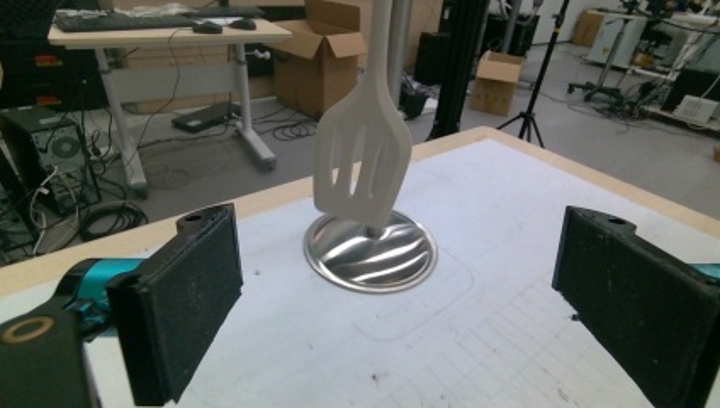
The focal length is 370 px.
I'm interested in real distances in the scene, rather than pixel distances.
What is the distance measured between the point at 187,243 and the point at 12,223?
1652 mm

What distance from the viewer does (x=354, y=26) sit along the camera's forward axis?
2273 mm

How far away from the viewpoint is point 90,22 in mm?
1279

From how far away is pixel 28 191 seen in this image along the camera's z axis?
1327 mm

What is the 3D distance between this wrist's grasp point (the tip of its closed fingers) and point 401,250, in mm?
296

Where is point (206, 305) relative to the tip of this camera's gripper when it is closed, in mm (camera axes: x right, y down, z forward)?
(-41, 13, -39)

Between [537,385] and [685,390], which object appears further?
[537,385]

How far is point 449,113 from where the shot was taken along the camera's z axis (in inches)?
61.03

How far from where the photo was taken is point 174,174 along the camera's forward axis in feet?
5.665

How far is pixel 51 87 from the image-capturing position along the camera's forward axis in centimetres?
211.7

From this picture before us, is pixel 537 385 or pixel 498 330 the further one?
pixel 498 330

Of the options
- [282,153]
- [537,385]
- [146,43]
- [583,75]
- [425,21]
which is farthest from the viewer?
[583,75]

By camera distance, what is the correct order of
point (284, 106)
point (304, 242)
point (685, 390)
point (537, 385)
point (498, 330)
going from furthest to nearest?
point (284, 106), point (304, 242), point (498, 330), point (537, 385), point (685, 390)

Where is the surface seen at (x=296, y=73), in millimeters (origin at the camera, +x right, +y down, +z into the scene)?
(-416, -844, 2394)

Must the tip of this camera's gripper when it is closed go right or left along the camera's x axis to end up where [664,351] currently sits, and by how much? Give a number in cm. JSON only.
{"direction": "right", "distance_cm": 4.4}

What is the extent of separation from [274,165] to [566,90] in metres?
2.917

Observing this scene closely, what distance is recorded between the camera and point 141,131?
2077 millimetres

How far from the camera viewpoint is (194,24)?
1.377 meters

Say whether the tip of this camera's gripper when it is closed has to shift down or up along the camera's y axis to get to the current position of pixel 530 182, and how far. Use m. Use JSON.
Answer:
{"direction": "up", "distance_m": 0.040}

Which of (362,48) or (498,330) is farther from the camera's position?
(362,48)

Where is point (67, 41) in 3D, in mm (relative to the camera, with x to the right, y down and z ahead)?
(-908, -502, 1132)

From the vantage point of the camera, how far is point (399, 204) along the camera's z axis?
490 millimetres

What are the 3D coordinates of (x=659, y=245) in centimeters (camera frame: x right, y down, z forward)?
(37.1, 5.2, 45.3)

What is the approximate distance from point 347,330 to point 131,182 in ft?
5.095

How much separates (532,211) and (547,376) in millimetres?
253

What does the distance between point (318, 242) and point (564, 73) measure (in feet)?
14.342

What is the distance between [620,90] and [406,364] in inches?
150.89
